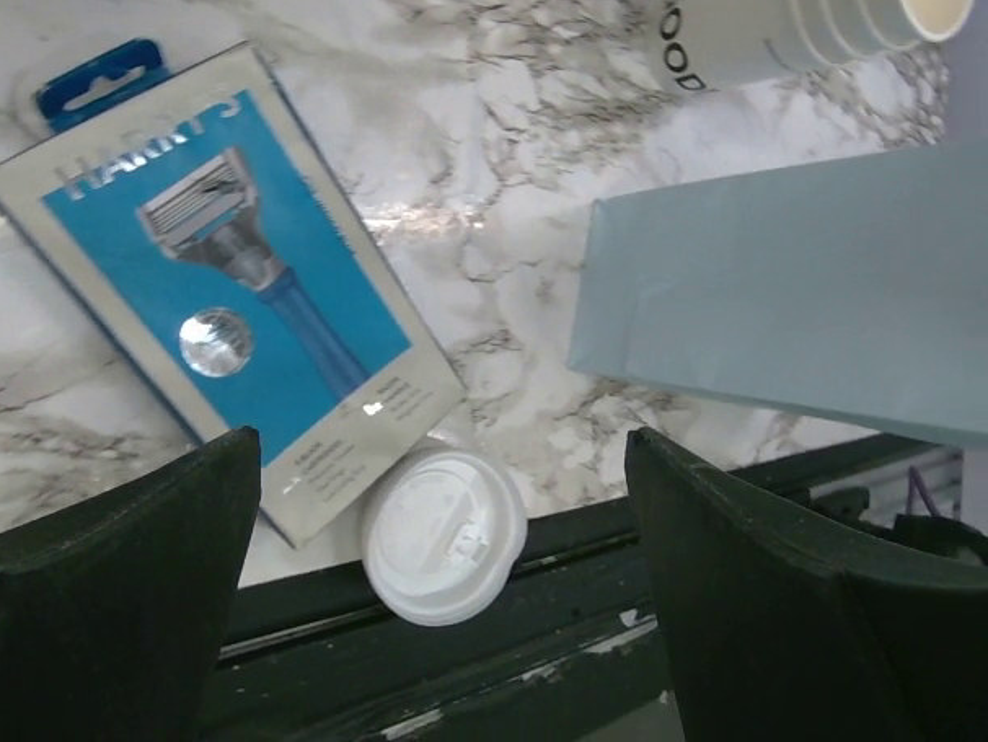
| the blue razor pack at (181, 199) horizontal offset from tool tip | 10.9cm left |
| forward distance from the gripper tips along the approach axis to the blue razor pack at (181, 199) | 12.9cm |
| tool tip to the white lid at (445, 517) along axis | 7.5cm |
